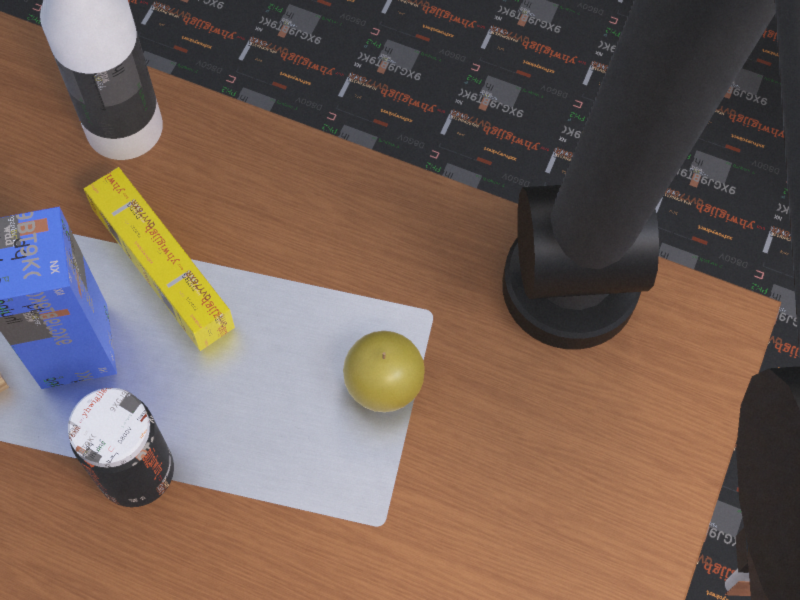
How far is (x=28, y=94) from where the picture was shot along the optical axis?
1.277m

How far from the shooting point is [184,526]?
110.4cm

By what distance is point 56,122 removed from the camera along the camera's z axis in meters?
1.264

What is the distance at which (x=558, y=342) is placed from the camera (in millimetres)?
1160

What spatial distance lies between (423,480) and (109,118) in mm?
440

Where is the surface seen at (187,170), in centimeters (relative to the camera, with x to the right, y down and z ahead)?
(-20.8, -12.6, 124.5)

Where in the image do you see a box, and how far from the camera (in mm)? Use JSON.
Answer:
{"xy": [52, 301], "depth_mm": 997}

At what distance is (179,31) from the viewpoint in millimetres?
2174

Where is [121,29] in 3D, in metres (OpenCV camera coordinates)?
(-0.237, -0.230, 1.086)

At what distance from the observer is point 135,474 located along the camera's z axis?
3.368 feet

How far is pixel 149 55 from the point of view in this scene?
7.066 ft

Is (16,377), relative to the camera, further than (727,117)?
No

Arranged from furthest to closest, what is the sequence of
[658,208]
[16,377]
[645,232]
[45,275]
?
[658,208], [16,377], [645,232], [45,275]

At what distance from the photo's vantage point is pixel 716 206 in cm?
205.5

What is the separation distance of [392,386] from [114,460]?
0.245m

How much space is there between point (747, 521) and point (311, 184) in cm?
77.7

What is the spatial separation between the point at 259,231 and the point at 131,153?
150mm

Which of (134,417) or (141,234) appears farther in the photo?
(141,234)
